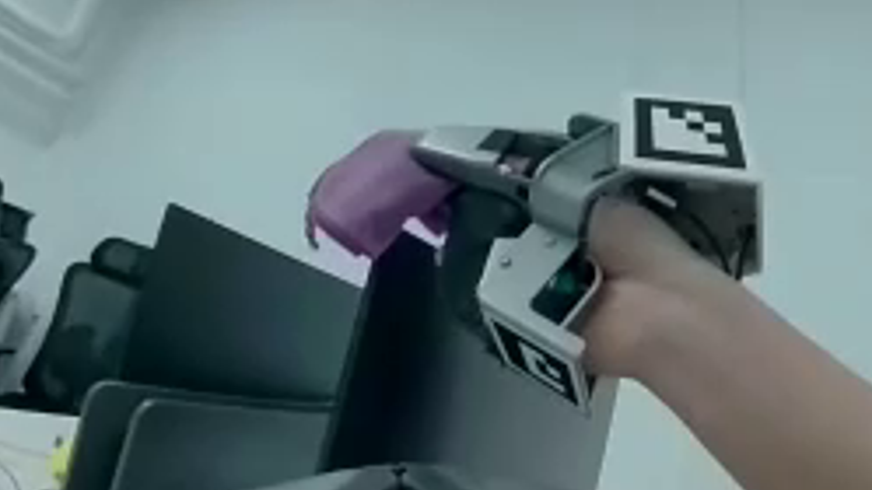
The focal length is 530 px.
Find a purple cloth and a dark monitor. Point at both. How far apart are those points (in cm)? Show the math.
Purple cloth: pixel (376, 187), depth: about 32.9 cm
Dark monitor: pixel (236, 320), depth: about 71.6 cm
Difference across the image: about 27.3 cm
Depth difference = 71.6 - 32.9 = 38.7 cm
Total distance = sqrt(difference across the image^2 + depth difference^2) = sqrt(27.3^2 + 38.7^2) = 47.4 cm
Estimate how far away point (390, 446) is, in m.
0.373
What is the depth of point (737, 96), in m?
1.305
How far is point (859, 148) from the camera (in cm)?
109.1
